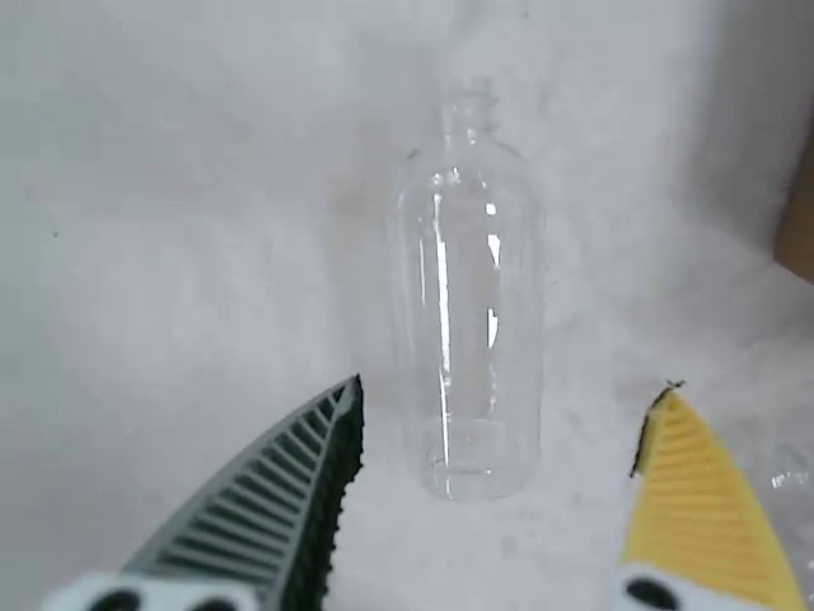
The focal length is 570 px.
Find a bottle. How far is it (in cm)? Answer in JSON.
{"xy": [464, 215], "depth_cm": 17.0}
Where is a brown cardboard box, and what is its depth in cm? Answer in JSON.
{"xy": [795, 236], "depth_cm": 16.3}
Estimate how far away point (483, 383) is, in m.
0.19
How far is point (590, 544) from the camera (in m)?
0.22
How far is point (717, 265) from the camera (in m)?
0.17
